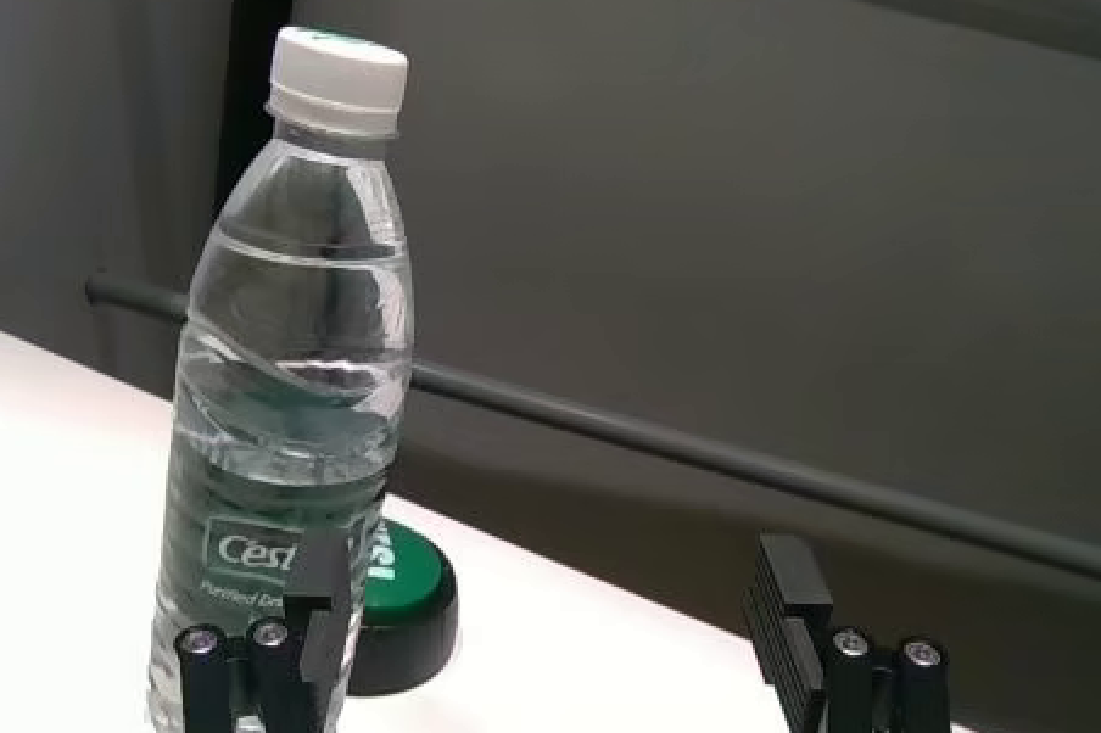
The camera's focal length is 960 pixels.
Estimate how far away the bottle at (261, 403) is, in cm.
24.9
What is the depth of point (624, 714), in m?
0.385
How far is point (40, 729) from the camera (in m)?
0.311
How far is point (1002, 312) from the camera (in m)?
0.810
